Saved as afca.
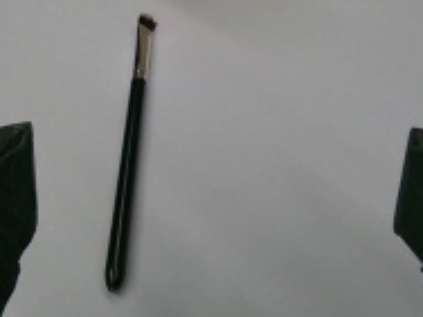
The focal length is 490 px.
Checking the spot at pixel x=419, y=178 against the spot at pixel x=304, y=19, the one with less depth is the spot at pixel x=419, y=178.
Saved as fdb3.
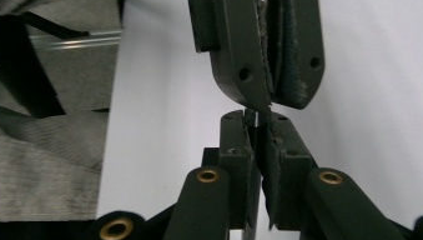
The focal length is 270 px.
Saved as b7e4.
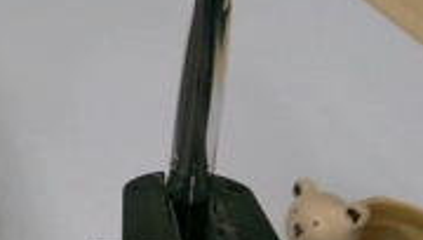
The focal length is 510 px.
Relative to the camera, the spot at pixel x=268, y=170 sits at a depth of 13 inches.
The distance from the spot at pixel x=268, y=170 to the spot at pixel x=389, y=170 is 3 inches.
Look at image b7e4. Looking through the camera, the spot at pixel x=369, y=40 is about 16 inches away.
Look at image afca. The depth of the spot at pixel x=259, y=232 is 7 inches.
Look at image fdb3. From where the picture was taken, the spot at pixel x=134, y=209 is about 7 inches away.
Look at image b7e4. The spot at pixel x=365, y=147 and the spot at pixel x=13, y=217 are 9 inches apart.
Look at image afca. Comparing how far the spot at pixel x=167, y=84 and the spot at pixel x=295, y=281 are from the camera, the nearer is the spot at pixel x=295, y=281.
